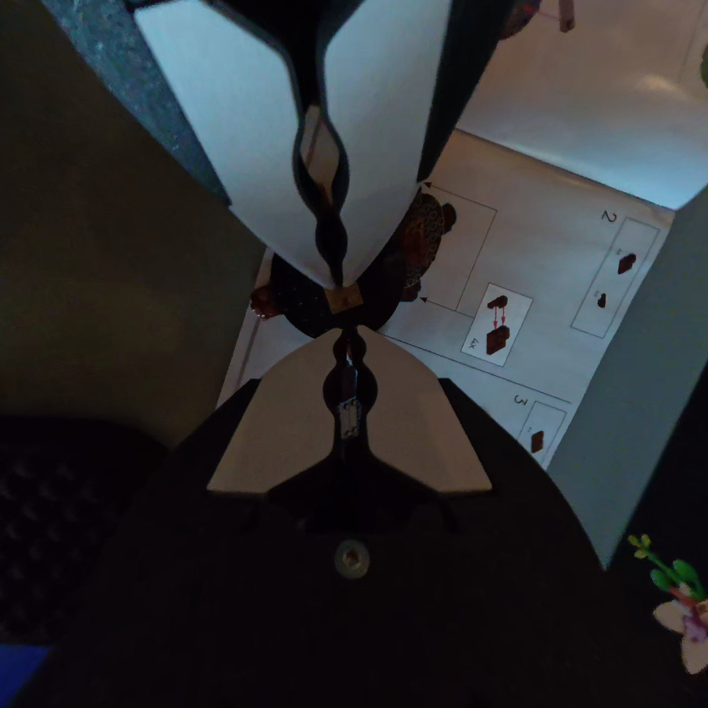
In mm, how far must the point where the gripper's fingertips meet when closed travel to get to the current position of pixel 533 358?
94

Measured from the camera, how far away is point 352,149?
0.080 metres

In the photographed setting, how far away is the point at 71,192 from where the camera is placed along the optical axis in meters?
0.147

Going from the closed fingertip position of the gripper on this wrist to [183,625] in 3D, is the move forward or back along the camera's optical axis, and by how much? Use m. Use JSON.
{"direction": "back", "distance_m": 0.101}

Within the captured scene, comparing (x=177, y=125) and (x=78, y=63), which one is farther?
(x=78, y=63)

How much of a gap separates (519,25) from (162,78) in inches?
5.87

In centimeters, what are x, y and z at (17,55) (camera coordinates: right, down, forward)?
(-15.8, -14.0, 13.9)

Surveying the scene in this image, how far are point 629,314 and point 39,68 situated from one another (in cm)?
30.6

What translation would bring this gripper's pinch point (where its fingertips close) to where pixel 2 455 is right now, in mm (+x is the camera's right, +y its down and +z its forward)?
(-173, 61, 4)

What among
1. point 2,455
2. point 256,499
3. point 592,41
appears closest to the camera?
point 256,499

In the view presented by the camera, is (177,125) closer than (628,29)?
Yes

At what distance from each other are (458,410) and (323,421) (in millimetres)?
38

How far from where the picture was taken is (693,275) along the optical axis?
14.3cm

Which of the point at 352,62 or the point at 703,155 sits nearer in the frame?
the point at 352,62

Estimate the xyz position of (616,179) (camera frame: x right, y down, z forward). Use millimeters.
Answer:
(120, -80, 135)

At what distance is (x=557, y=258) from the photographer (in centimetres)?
14.4

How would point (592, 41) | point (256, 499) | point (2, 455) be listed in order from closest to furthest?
1. point (256, 499)
2. point (592, 41)
3. point (2, 455)

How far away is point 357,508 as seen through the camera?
0.164 meters

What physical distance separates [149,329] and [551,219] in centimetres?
20.8

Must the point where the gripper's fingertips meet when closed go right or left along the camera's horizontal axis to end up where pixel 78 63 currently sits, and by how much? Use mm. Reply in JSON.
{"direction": "left", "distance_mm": 128}

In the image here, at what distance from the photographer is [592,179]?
0.137m

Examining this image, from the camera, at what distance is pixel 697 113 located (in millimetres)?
123

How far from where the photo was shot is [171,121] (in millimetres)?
71

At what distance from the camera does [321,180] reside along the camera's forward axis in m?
0.142

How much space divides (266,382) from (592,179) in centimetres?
17.0

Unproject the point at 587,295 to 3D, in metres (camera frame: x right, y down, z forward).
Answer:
(0.115, -0.029, 0.146)

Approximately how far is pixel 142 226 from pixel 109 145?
40mm
